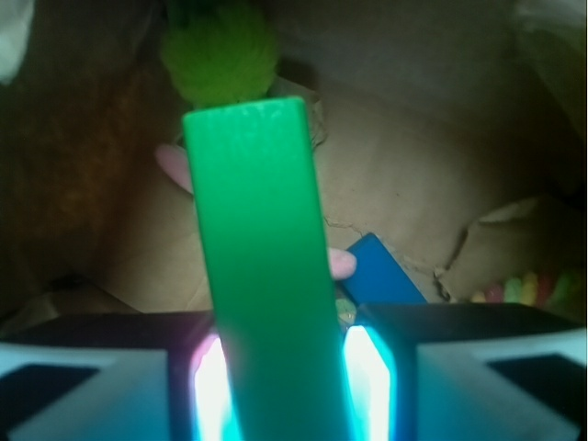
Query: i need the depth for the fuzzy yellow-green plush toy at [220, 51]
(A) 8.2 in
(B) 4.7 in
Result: B
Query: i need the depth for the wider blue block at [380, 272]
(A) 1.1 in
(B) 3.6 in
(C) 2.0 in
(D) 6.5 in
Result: D
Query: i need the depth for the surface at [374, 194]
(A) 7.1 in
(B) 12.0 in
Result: A
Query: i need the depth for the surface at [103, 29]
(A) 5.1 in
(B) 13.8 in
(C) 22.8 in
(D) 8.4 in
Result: A
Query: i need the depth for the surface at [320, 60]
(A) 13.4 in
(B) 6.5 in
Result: B
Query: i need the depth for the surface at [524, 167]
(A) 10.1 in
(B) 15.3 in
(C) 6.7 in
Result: C
